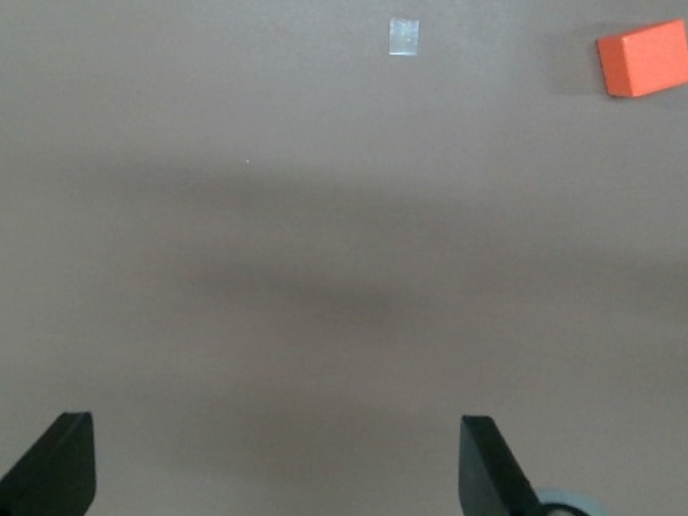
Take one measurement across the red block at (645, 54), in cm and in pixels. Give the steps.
Real span: about 4.9 cm
Edge pixels: (639, 29), (654, 90)
Span in pixels = sqrt((654 - 639)^2 + (90 - 29)^2) = 63 px
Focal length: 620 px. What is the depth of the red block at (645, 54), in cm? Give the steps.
Distance from the camera = focal length * real span / span in pixels = 620 * 4.9 / 63 = 48.2 cm
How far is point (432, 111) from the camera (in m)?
0.529
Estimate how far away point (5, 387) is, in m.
0.596
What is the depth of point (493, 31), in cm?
51.3
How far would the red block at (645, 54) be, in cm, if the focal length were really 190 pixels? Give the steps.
Distance from the camera = focal length * real span / span in pixels = 190 * 4.9 / 63 = 14.8 cm
